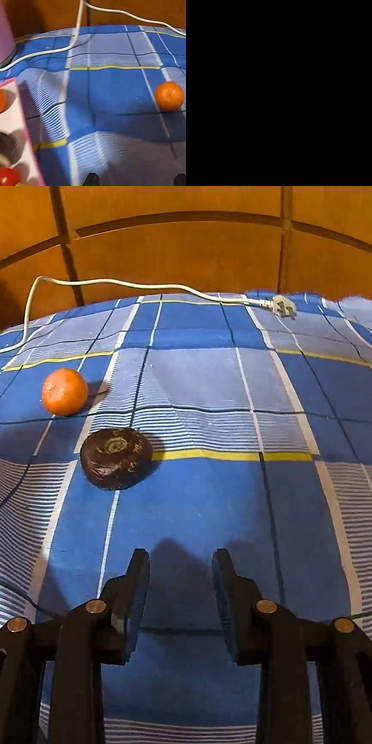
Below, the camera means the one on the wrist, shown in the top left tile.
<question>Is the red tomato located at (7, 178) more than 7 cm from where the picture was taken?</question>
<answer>Yes.</answer>
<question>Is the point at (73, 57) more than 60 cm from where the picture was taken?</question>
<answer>No.</answer>
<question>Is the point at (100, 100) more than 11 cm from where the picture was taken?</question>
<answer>Yes.</answer>
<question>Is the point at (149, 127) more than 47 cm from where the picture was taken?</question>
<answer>No.</answer>
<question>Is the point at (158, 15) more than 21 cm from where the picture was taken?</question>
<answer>Yes.</answer>
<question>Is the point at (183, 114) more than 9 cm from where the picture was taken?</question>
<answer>Yes.</answer>
